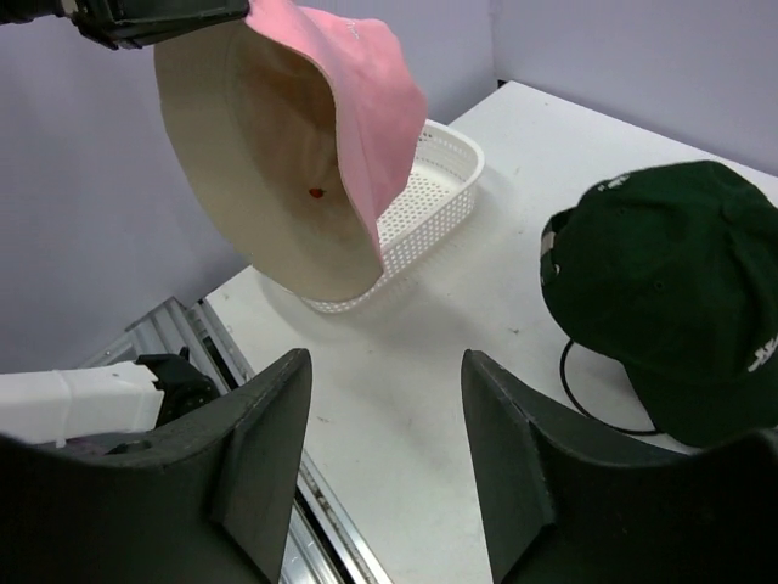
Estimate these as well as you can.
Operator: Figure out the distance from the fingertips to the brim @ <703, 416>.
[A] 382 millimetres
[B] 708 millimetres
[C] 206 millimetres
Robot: A
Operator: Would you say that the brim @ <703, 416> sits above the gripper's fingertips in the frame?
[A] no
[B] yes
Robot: A
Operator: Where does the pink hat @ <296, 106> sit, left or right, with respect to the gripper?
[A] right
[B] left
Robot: B
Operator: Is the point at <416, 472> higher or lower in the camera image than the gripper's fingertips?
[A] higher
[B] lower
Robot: B
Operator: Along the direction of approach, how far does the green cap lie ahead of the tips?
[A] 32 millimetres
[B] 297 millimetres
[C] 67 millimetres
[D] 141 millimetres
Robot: D
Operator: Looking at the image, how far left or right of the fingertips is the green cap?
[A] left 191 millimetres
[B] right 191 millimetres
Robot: B
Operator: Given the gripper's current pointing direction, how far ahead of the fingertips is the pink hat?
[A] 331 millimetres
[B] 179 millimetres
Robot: A
